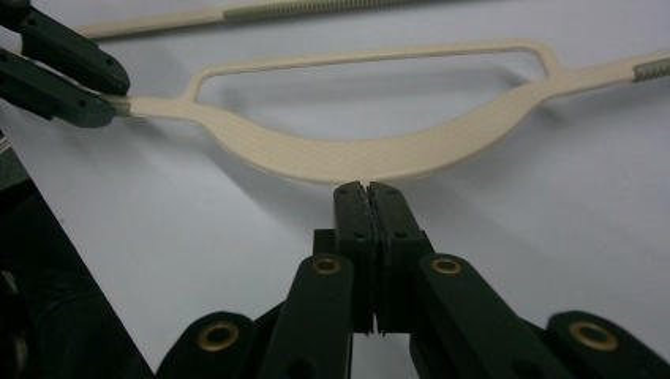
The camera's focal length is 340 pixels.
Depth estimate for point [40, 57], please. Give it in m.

Around 0.147 meters.

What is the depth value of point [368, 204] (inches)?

About 3.7 inches.

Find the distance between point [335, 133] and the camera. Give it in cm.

Roughly 15.2 centimeters from the viewpoint.

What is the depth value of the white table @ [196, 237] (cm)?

It's 14.3 centimeters away.

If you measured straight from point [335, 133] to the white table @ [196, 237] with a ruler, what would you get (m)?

~0.074 meters

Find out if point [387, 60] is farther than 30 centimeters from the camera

No

